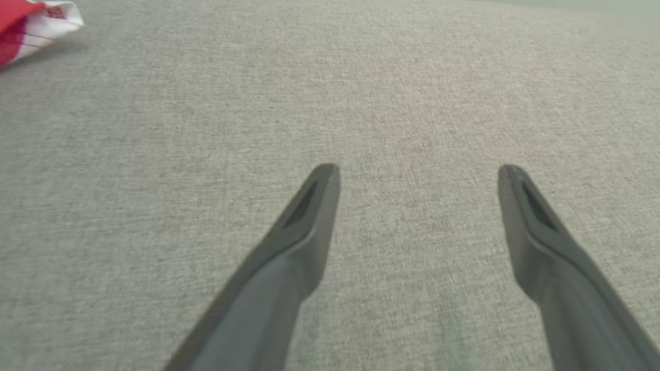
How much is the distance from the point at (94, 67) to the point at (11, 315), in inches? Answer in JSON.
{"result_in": 4.7}
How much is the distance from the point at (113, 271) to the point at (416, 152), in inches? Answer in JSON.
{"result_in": 4.6}
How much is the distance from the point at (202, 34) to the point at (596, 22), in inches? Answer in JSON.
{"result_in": 12.0}
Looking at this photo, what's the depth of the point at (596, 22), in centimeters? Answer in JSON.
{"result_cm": 29.3}
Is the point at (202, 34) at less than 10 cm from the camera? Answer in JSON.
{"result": false}
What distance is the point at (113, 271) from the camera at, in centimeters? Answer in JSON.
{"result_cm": 13.7}
